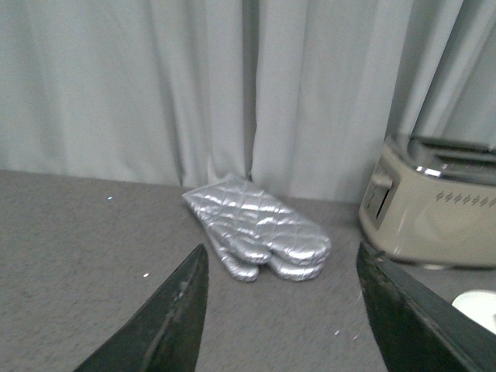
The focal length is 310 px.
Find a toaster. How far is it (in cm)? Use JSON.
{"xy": [428, 211], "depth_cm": 47.4}
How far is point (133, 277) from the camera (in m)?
0.455
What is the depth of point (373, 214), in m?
0.557
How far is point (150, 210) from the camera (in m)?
0.596
